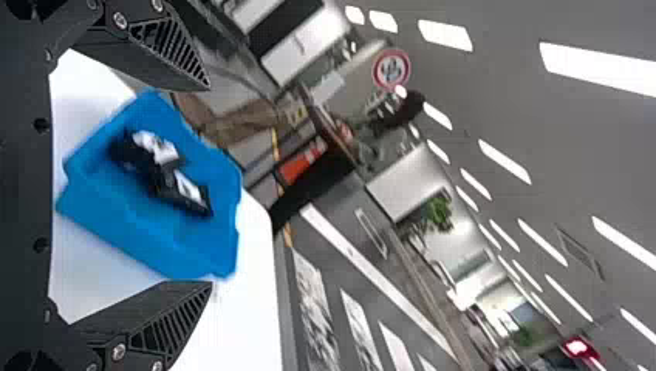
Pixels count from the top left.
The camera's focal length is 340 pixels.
which of pixel 82,309 and pixel 331,274 does the camera see from farther away Answer: pixel 331,274
Please tell me the depth of pixel 574,356 as seen from the camera. Use centimeters. Round it. Say it as you would aloud. Answer: five hundred sixty centimetres
Say the depth of pixel 382,135. Use centimeters. Round it. Say it as you would aloud. Answer: two hundred forty-seven centimetres
Is pixel 418,163 more distant from the camera than 2000 centimetres? Answer: nope
What's the camera's distance to pixel 382,198 in centimeters? Round it. Say it as you would aloud. Answer: seven hundred ninety-two centimetres
